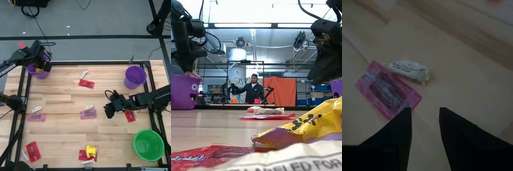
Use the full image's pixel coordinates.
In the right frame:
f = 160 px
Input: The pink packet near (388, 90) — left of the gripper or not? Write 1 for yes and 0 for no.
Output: 1
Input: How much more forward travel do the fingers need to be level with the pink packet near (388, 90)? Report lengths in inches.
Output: 4.6
